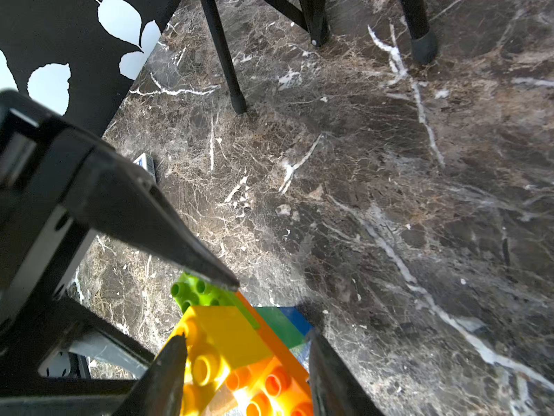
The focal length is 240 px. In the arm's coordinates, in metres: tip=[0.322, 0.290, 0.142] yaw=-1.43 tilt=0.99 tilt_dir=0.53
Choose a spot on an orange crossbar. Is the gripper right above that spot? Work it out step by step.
Orange crossbar: pixel (273, 389)
Spot straight below the gripper: (271, 342)
Error right in the picture ~ -0.001 m
Error up in the picture ~ -0.018 m
Picture right, in the arm's axes = (cos(yaw), sin(yaw)) = (cos(-1.43), sin(-1.43)) = (0.140, -0.990)
Picture up, in the arm's axes = (-sin(yaw), cos(yaw)) = (0.990, 0.140)
Move = error right * picture right + error up * picture up = -0.001 * (0.140, -0.990) + (-0.018) * (0.990, 0.140) = (-0.018, -0.002) m
New position = tip + move = (0.322, 0.290) + (-0.018, -0.002) = (0.304, 0.288) m
Length of the move = sqrt((-0.018)**2 + (-0.002)**2) = 0.018 m
Lined up (within 0.02 m)? 0.018 < 0.02, so yes
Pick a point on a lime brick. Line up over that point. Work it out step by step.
Lime brick: pixel (197, 291)
Spot straight below the gripper: (271, 342)
Error right in the picture ~ -0.050 m
Error up in the picture ~ 0.024 m
Picture right, in the arm's axes = (cos(yaw), sin(yaw)) = (cos(-1.43), sin(-1.43)) = (0.140, -0.990)
Picture up, in the arm's axes = (-sin(yaw), cos(yaw)) = (0.990, 0.140)
Move = error right * picture right + error up * picture up = -0.050 * (0.140, -0.990) + 0.024 * (0.990, 0.140) = (0.017, 0.053) m
New position = tip + move = (0.322, 0.290) + (0.017, 0.053) = (0.339, 0.343) m
Length of the move = sqrt(0.017**2 + 0.053**2) = 0.056 m
Lined up before moving (within 0.02 m)? 0.056 >= 0.02, so no
